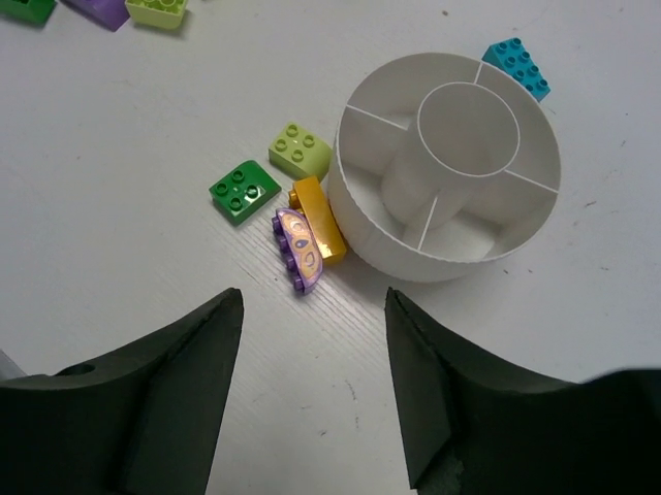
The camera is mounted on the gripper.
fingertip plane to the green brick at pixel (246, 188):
0.153 m.
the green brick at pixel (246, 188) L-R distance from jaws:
0.059 m to the left.
